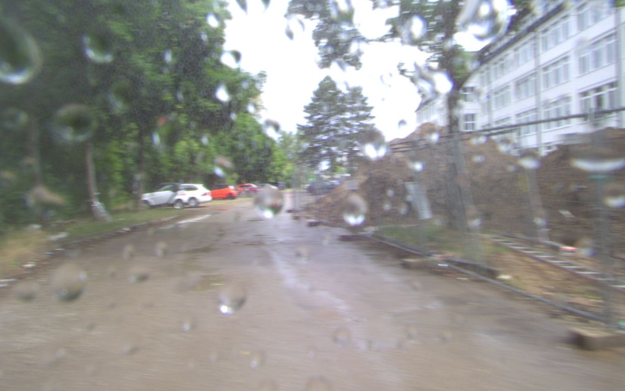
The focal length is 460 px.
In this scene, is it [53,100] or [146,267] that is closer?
[146,267]

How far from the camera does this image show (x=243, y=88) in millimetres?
20265

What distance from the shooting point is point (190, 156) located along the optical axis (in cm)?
3766

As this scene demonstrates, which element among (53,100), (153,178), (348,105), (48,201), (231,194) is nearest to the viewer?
(48,201)

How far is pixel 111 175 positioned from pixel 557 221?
77.4 feet

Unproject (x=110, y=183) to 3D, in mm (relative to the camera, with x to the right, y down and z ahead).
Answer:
(-11302, -632, 25702)

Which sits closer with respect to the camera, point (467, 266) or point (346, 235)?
point (467, 266)

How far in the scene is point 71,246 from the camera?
1054 cm

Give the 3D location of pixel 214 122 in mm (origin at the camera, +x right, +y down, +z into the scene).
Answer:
(-4425, -3159, 20679)

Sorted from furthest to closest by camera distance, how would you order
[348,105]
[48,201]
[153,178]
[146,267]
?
[348,105]
[153,178]
[48,201]
[146,267]

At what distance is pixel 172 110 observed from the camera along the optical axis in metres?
19.6

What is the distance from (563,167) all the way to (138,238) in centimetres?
1088

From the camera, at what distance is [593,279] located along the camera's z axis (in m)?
5.87

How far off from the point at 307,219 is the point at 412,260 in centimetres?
881

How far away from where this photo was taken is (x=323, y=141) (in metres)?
70.7

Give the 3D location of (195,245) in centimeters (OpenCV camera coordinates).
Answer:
(-272, 110, 1071)

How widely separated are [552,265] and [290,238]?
6.34m

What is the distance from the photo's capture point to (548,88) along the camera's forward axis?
161 feet

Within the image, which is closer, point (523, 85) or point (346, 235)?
point (346, 235)

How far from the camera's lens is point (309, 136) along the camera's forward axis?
2763 inches

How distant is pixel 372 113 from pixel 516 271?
63.3 m

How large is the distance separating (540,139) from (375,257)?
4847 cm

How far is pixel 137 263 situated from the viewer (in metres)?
8.43
